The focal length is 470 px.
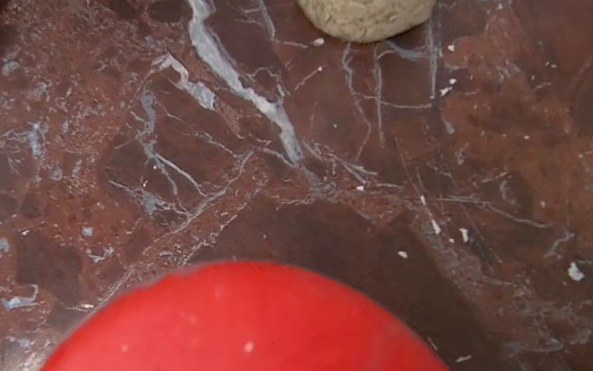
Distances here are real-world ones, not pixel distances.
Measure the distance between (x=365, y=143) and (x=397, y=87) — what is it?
0.095ft

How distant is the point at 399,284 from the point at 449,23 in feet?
0.378

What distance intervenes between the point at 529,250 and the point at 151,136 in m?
0.163

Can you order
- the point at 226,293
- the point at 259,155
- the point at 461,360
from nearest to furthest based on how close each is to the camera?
the point at 226,293, the point at 461,360, the point at 259,155

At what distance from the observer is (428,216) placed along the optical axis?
0.204 m

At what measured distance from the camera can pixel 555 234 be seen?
204 mm

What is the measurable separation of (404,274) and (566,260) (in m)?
0.062

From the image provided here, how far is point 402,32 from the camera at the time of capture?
232 millimetres

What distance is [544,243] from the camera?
0.202 m

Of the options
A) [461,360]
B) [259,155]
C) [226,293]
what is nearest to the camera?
[226,293]

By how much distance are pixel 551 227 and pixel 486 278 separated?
0.033 metres

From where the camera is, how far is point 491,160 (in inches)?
8.40

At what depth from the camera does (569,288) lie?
197 mm

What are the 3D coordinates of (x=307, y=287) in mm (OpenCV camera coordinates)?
(1, 14, 68)

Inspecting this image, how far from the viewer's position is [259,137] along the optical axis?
0.697 ft

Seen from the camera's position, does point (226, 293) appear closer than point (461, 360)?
Yes

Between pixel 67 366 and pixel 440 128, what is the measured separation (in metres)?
0.188

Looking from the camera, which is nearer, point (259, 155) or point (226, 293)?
point (226, 293)

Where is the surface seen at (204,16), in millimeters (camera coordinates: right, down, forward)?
(-46, -74, 232)

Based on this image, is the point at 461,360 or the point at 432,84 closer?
the point at 461,360

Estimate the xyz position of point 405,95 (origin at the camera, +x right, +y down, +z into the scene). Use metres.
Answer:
(0.046, -0.035, 0.222)

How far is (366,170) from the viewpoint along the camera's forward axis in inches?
8.25

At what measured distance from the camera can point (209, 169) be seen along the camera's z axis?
206 millimetres
